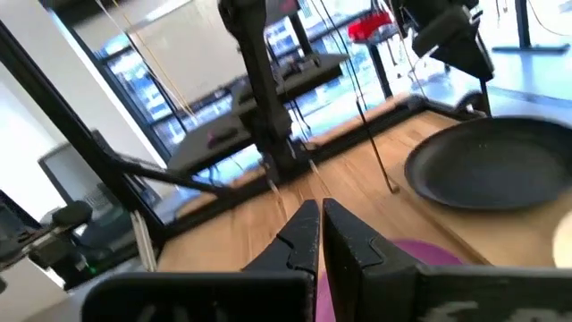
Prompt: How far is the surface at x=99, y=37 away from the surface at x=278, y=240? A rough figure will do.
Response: 144 inches.

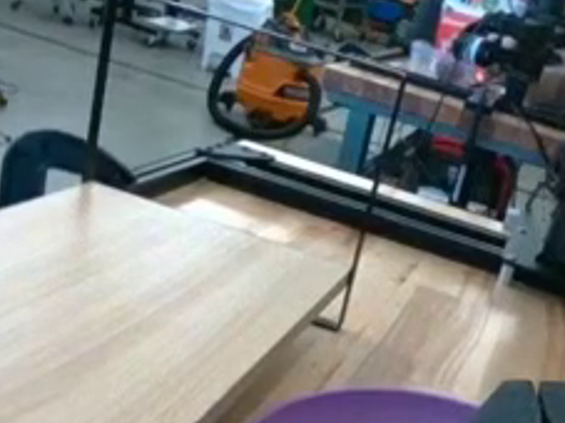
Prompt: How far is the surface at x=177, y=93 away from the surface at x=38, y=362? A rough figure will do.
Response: 178 inches.

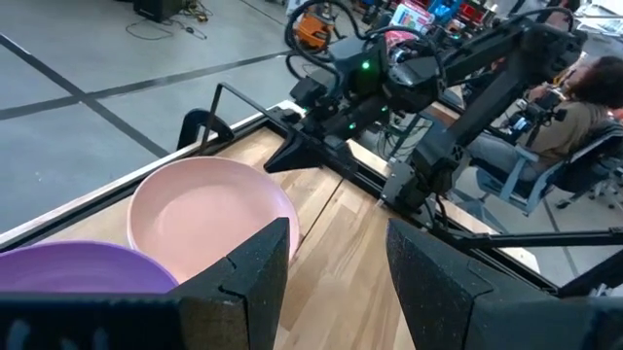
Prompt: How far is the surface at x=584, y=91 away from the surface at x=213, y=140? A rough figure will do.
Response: 74 inches.

